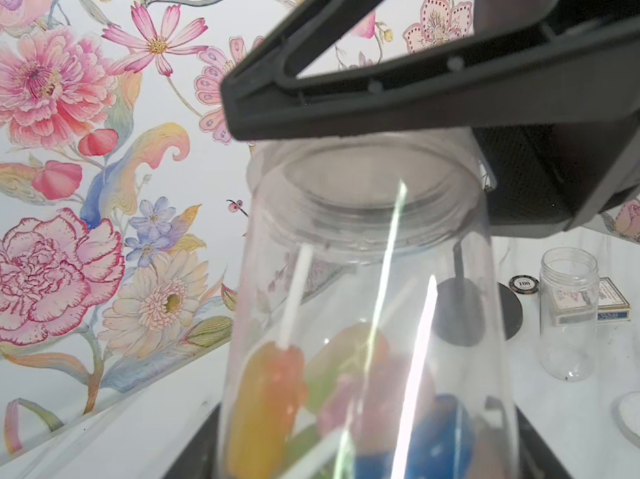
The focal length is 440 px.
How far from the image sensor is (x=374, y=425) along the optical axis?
7.3 centimetres

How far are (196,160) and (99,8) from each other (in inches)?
7.23

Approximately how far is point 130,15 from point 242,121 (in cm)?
49.3

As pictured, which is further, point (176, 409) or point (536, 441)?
point (176, 409)

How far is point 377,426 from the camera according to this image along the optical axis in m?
0.073

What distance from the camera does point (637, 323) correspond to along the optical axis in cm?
49.6

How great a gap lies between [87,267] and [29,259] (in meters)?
0.054

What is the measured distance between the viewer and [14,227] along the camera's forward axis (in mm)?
489

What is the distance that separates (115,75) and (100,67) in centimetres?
1.6

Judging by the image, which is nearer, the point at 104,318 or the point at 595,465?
the point at 595,465

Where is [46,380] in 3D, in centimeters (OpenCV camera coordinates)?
(-30.2, 14.3, 55.3)

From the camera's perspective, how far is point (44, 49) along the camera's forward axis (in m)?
0.456

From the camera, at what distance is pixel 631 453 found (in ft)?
1.245

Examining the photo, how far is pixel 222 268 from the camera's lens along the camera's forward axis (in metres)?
0.620

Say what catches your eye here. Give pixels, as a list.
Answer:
- clear plastic jar [371,314]

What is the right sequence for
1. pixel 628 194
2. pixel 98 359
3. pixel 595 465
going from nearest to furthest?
1. pixel 628 194
2. pixel 595 465
3. pixel 98 359

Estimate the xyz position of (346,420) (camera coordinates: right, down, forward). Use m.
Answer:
(0.005, 0.026, 0.074)

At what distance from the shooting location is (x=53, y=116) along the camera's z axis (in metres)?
0.477
